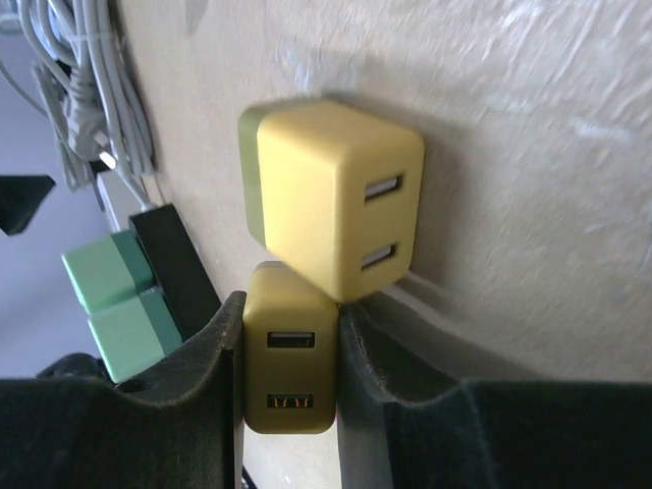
The depth of the surface at (455, 206) is 0.10 m.
Seen from the camera, the surface at (107, 288) lies at a depth of 0.27 m.
Out of the surface at (520, 163) and the surface at (428, 260), closest to the camera is the surface at (520, 163).
Relative to the camera, the surface at (366, 243) sits at a depth of 0.10 m.
Of the surface at (287, 426) and the surface at (253, 42), the one in front from the camera's view is the surface at (287, 426).
The distance from the surface at (455, 206) to the surface at (253, 42) is 0.09 m.
